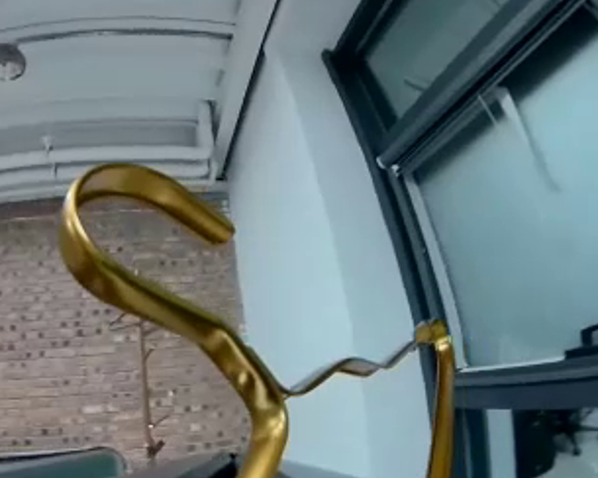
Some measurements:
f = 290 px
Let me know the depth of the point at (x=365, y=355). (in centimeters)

78.6 centimeters.

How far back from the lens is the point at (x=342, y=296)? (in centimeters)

85.7 centimeters.

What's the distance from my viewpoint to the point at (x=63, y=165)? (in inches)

56.9 inches.

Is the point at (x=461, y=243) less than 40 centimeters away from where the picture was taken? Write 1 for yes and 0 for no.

0

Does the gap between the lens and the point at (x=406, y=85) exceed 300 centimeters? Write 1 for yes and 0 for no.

0

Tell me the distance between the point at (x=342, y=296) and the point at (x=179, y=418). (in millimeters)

1226 millimeters.

